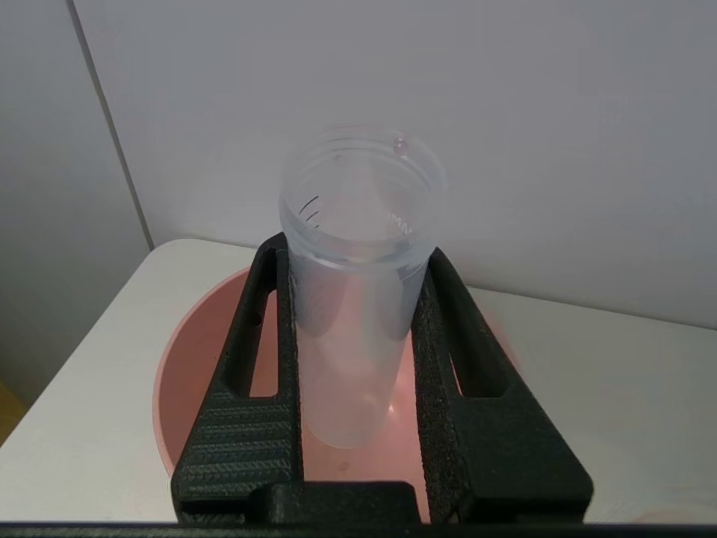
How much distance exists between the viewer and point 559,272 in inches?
12.63

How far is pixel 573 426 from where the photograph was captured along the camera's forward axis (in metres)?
0.276

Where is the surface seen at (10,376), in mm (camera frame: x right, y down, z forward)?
(-516, 160, 661)

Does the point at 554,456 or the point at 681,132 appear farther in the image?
the point at 681,132

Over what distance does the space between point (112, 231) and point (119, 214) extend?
0.081 feet

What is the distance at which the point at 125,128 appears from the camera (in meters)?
0.299

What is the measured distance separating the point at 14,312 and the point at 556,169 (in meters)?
0.568

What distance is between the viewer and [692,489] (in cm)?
25.6

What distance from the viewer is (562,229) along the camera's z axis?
297mm

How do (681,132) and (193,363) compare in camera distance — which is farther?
(681,132)

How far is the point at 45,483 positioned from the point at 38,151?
0.753 feet

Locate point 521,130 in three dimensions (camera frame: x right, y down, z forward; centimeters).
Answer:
(8.3, -7.2, 25.8)

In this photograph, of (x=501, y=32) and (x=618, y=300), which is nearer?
(x=501, y=32)

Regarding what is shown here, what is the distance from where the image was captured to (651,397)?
0.291 m

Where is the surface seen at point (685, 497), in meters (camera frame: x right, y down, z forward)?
(0.158, 0.111, 0.252)

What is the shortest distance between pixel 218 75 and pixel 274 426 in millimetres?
241

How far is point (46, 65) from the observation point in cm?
27.5

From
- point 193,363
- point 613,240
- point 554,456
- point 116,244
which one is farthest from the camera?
point 116,244

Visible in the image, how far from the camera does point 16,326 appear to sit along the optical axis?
53.9 cm

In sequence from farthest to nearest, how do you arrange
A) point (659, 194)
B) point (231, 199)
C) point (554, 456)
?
point (231, 199)
point (659, 194)
point (554, 456)

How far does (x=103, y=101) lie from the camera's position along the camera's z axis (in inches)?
11.32
